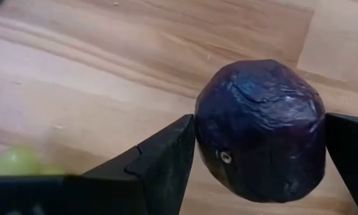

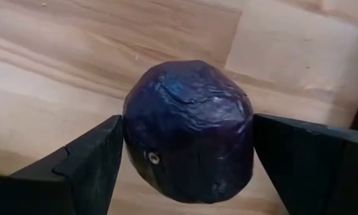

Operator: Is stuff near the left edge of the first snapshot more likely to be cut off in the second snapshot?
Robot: Yes.
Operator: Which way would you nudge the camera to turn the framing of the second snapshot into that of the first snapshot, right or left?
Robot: Left.
